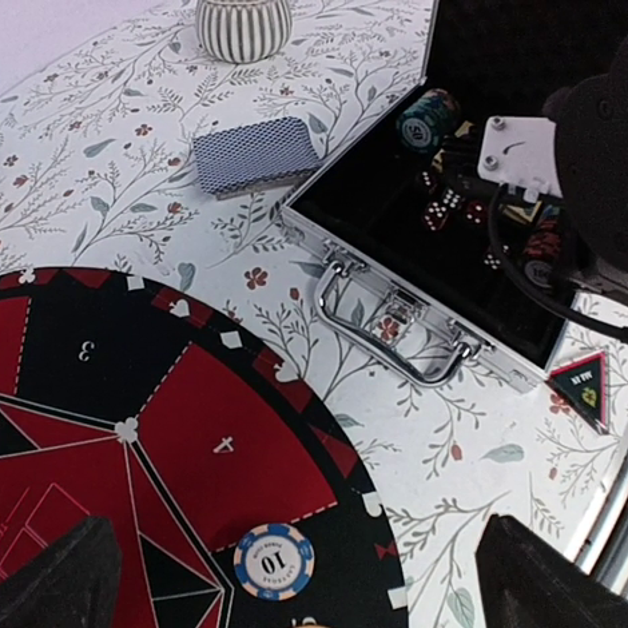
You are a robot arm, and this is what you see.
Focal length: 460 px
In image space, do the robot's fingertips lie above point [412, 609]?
Yes.

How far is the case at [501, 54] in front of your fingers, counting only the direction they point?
About 29.9 centimeters.

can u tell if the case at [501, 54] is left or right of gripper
Right, as far as I can tell.

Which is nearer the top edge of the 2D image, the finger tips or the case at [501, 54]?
The case at [501, 54] is closer to the top edge than the finger tips.

